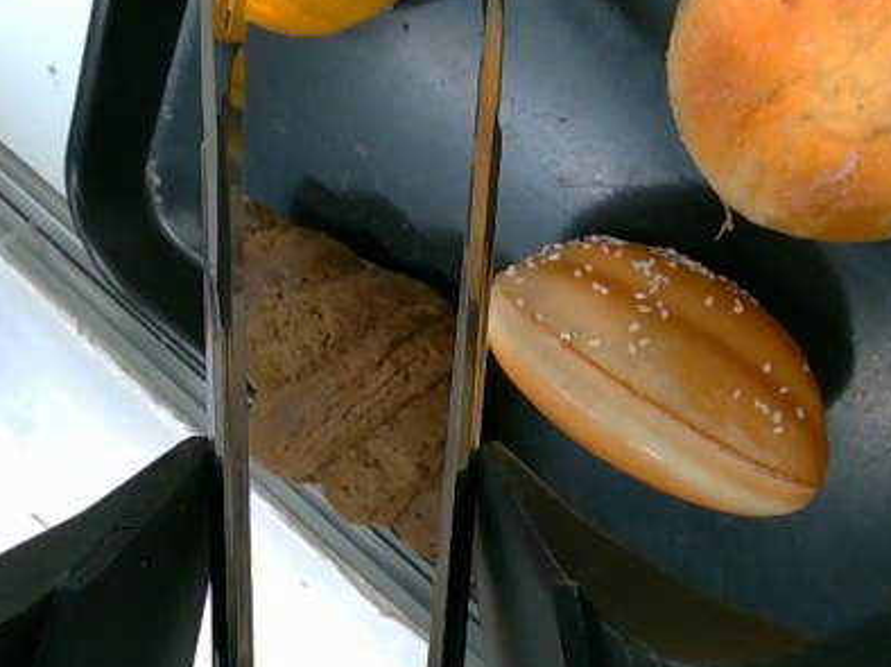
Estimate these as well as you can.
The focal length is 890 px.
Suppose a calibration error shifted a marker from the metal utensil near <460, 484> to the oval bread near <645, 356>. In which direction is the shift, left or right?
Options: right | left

right

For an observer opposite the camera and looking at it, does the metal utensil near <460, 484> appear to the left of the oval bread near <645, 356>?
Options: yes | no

no

